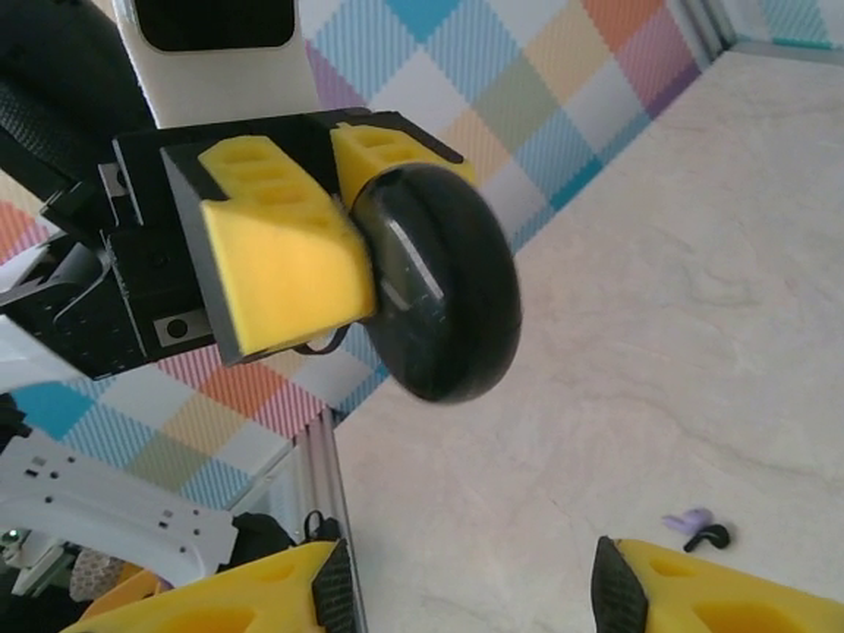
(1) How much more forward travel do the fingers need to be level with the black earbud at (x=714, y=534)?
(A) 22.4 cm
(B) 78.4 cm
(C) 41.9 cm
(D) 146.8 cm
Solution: (A)
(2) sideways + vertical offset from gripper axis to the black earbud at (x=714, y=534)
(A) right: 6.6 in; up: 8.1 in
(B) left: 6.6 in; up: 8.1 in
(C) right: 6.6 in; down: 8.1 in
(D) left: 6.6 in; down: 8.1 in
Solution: (C)
